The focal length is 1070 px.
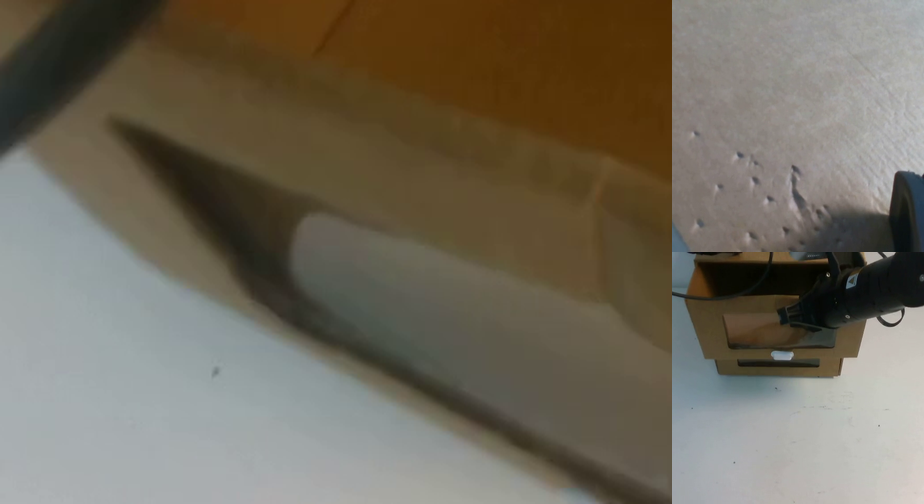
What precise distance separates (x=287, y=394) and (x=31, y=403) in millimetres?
114

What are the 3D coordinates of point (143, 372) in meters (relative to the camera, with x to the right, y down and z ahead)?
(-0.081, 0.051, 0.452)

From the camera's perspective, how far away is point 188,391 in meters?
0.44

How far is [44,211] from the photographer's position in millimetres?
508

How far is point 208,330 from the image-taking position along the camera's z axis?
1.486 feet

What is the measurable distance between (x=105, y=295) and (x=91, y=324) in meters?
0.01

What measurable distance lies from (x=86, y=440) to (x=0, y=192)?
5.56 inches

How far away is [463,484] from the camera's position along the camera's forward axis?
391mm

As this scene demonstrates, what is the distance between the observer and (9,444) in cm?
45.3

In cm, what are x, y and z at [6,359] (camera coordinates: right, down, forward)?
(-14.3, 4.7, 47.4)

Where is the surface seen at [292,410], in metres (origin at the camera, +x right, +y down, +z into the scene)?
(-0.017, 0.063, 0.424)

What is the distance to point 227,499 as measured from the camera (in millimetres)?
414

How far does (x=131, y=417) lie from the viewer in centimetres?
44.3

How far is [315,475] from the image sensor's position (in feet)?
1.34

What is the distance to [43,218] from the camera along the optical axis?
19.92 inches

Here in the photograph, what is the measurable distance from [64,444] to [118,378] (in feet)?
0.11

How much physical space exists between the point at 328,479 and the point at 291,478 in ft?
0.05
